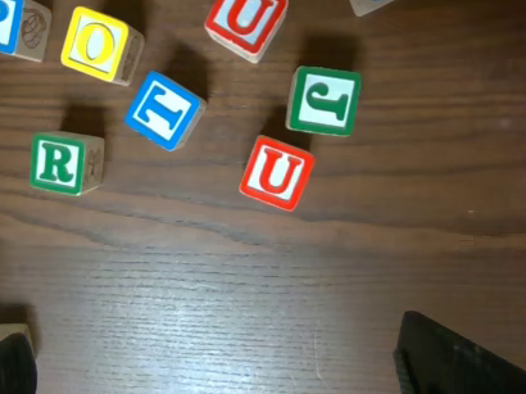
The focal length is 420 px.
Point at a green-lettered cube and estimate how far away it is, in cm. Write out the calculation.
Pixel: (325, 94)
Endpoints: (291, 96), (357, 106)
Span in pixels = √((357 − 291)² + (106 − 96)²) = 67 px
Actual span ≈ 3.2 cm
Distance from the camera = focal length × actual span / span in pixels = 420 × 3.2 / 67 = 20.1 cm
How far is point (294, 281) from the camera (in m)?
0.251
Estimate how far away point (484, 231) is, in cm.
23.0
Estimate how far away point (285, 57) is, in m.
0.226
